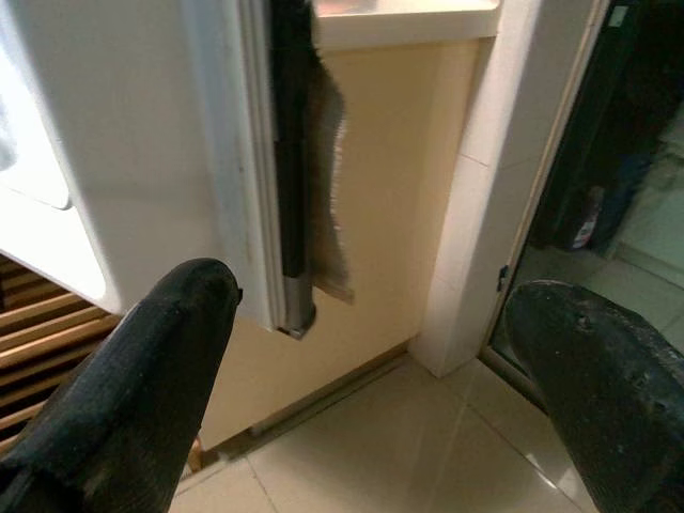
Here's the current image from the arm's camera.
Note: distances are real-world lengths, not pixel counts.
Prompt: How far is pixel (498, 243) to pixel (184, 372)?
Response: around 86.4 cm

Prompt: Give me the range from the camera to pixel (486, 228).
Response: around 82.1 cm

Prompt: Check if pixel (21, 340) is closer to camera than pixel (498, 243).
Response: yes

Prompt: Of pixel (73, 329) and pixel (184, 372), which one is farther from the camera?
Response: pixel (73, 329)

Prompt: Guess how far pixel (279, 184) is from the lens.
Response: around 25.8 cm

Prompt: Checking: how far is pixel (335, 479) from pixel (279, 184)?
Response: around 74.0 cm

